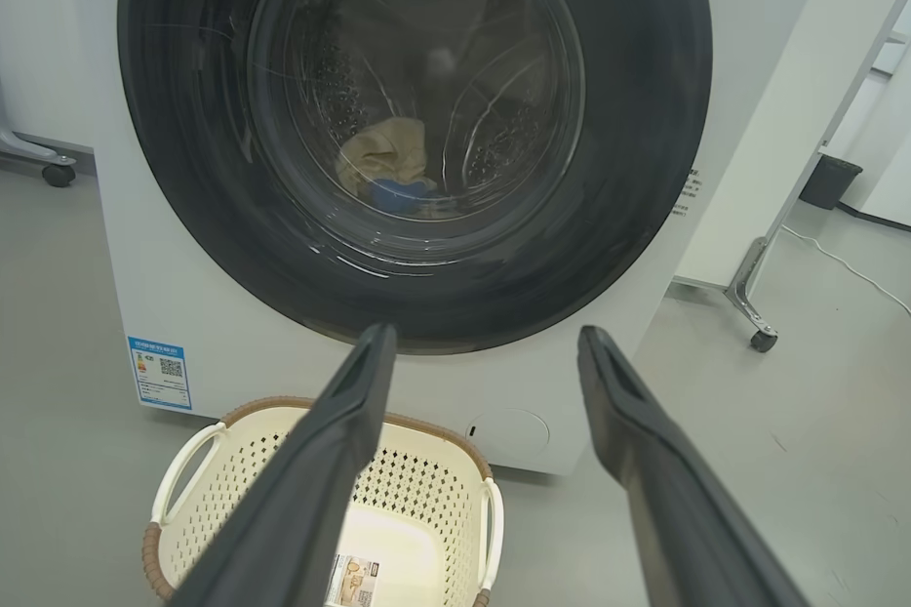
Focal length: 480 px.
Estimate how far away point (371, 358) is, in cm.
9.6
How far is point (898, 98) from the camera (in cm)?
313.1
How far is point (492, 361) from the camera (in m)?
0.548
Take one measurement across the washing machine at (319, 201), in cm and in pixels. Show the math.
Real size ≈ 58.2 cm
Endpoints: (102, 201), (705, 201)
Size in pixels = 705 - 102 = 603 px
